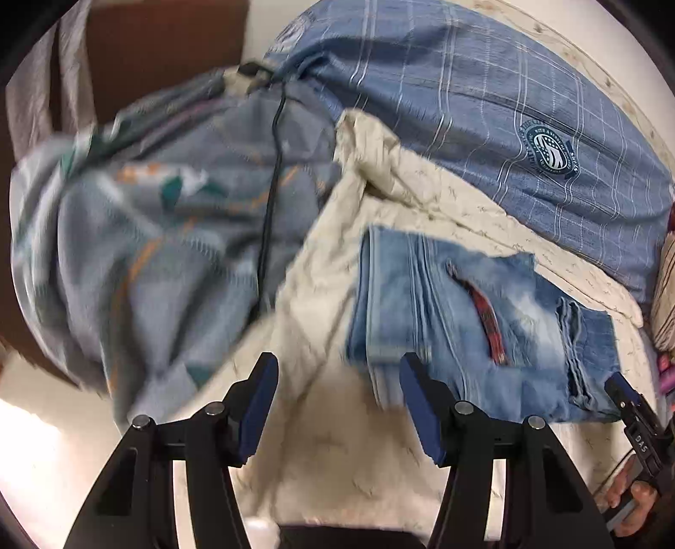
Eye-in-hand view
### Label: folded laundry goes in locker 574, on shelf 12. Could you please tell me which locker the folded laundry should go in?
The folded laundry should go in locker 574.

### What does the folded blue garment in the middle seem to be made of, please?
It seems to be made of denim.

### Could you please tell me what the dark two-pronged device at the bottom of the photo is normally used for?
Gripping and picking things up.

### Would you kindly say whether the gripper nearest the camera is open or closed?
It is open.

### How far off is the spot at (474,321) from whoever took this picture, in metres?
0.211 metres

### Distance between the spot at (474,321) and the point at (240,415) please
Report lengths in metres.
0.209 metres

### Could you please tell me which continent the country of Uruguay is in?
Uruguay is in South America.

